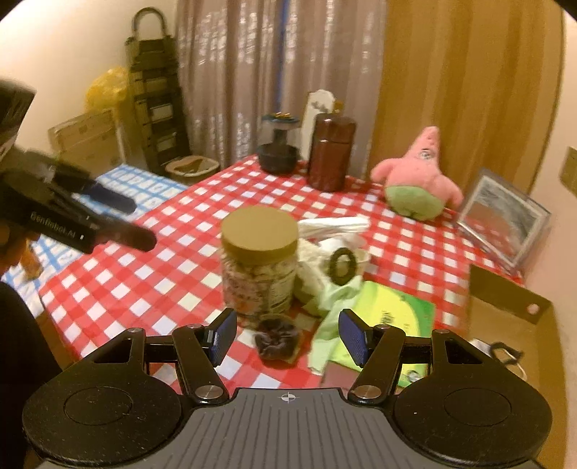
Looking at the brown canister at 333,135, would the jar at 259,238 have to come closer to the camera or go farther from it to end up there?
farther
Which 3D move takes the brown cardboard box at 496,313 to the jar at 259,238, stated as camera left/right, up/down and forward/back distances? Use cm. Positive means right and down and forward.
-41.3, -13.0, -8.0
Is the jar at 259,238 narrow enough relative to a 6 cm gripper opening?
No.
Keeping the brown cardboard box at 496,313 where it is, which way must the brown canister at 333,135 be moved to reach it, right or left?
right
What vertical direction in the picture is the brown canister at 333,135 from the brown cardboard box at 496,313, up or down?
up
